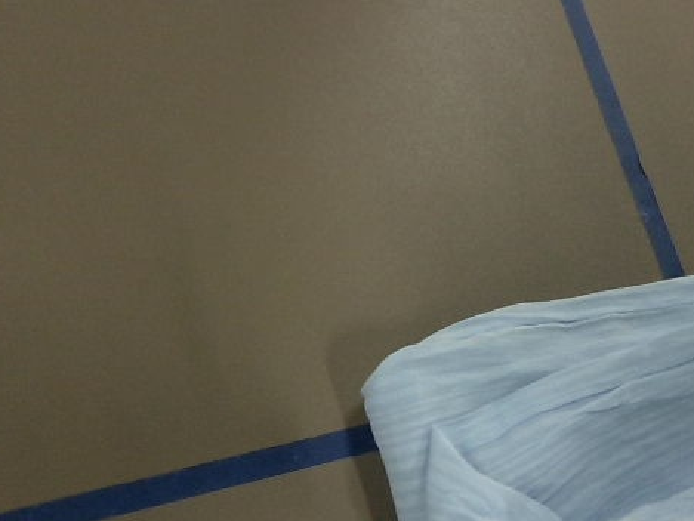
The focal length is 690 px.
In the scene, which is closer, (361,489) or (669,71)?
(361,489)

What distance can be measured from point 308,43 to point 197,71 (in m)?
0.048

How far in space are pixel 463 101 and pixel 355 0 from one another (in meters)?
0.065

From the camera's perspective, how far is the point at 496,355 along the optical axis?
248 millimetres

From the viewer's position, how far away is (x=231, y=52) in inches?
11.21

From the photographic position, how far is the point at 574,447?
0.806 feet

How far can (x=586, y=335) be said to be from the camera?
0.259m

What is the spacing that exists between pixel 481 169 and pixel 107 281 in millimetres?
153

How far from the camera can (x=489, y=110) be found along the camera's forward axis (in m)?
0.292

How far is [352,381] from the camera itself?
25.4cm

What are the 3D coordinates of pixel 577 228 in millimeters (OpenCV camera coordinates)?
(95, -13, 282)

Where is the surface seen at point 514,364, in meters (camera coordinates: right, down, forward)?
(0.061, 0.038, 0.249)

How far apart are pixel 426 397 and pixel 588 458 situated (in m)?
0.064

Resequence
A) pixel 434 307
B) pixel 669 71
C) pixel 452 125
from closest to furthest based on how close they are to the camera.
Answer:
pixel 434 307 < pixel 452 125 < pixel 669 71

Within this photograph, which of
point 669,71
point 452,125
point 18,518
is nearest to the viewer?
point 18,518

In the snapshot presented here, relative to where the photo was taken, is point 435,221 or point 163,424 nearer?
point 163,424

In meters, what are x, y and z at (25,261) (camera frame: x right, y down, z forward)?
(-0.116, 0.000, 0.252)

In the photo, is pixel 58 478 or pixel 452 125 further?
pixel 452 125

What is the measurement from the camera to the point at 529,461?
0.241m

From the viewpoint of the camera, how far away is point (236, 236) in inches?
10.36

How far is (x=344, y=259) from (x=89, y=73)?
0.410ft

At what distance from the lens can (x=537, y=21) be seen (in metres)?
0.308
